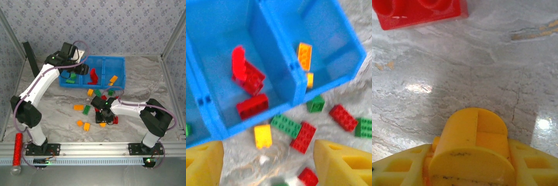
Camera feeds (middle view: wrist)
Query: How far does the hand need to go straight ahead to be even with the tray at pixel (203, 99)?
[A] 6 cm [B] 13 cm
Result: B
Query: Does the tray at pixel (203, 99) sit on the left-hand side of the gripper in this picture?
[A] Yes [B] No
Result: A
